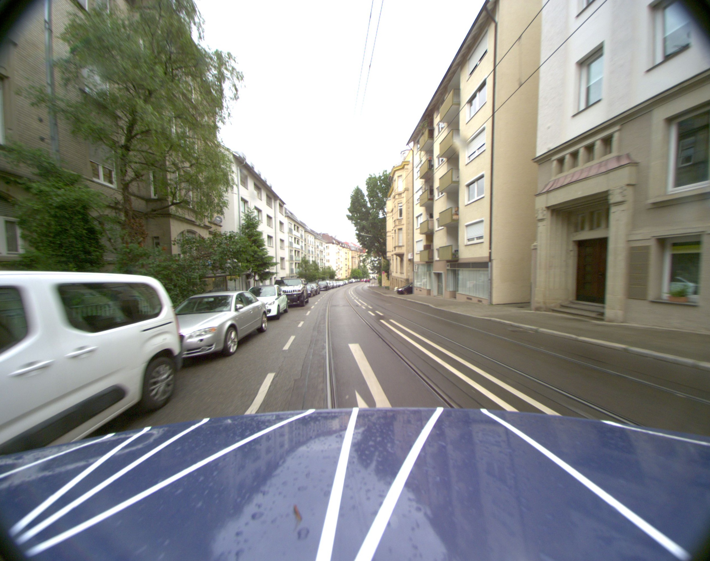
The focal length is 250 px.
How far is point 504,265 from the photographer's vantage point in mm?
13708

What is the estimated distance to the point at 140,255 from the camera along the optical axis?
29.7 feet

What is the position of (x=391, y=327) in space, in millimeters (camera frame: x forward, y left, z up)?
(8848, -1241, -1575)

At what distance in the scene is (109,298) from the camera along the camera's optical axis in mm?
2815

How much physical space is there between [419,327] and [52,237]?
13067 mm

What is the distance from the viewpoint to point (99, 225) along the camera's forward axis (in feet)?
29.0

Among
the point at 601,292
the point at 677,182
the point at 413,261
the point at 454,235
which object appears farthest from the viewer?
the point at 413,261

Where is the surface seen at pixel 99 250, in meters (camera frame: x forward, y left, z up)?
(10.39, 10.72, 1.38)

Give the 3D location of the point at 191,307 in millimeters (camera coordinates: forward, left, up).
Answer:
(6769, 4463, -646)

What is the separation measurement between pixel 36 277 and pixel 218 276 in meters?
8.32

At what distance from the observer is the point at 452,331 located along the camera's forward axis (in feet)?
26.6

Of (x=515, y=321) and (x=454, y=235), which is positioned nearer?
(x=515, y=321)

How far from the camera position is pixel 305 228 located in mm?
64232

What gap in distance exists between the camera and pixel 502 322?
8.94 m

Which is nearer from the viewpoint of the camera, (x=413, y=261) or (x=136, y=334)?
(x=136, y=334)

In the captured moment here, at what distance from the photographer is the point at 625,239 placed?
24.3 feet

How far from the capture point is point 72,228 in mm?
9165

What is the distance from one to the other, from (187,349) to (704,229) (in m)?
11.8

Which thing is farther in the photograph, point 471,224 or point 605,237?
point 471,224

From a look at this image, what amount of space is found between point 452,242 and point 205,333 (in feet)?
60.5

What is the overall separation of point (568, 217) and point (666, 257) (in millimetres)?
3428

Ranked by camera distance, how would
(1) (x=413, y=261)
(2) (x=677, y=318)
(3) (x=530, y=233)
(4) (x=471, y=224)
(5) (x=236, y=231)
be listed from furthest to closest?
(1) (x=413, y=261) > (5) (x=236, y=231) > (4) (x=471, y=224) > (3) (x=530, y=233) > (2) (x=677, y=318)

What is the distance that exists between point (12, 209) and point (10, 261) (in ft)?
5.26
